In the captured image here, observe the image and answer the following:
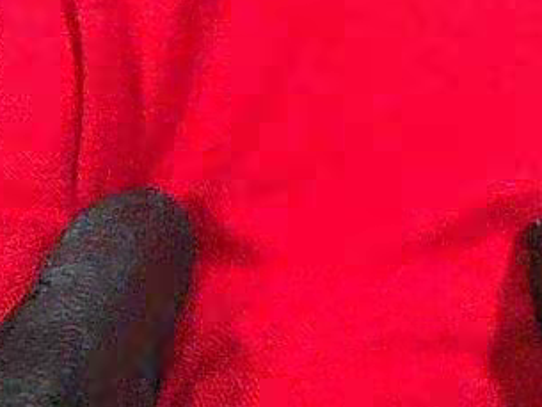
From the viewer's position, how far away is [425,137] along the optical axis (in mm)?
106

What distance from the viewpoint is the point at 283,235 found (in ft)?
0.342

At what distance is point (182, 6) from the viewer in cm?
11.0

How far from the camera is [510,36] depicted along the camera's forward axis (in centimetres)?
10.9

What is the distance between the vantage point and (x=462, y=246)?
0.331ft

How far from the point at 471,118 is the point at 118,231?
5.4 centimetres

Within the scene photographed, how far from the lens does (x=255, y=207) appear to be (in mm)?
105

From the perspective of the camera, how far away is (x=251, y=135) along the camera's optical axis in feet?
0.354

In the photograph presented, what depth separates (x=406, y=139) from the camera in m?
0.106

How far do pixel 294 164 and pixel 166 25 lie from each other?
2.9 cm

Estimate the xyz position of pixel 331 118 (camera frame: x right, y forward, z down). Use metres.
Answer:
(0.009, 0.108, -0.013)

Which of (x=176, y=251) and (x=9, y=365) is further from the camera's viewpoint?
(x=176, y=251)

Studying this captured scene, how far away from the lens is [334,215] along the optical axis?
0.104 metres

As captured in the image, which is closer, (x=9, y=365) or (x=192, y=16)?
(x=9, y=365)

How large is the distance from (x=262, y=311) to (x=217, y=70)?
0.122ft

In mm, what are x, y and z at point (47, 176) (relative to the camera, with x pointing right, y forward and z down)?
(-32, 104, -4)

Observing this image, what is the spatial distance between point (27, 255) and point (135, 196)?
0.059 feet

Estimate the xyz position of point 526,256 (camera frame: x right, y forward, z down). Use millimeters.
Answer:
(35, 98, 7)

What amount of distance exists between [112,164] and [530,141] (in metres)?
0.061

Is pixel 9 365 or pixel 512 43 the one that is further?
pixel 512 43
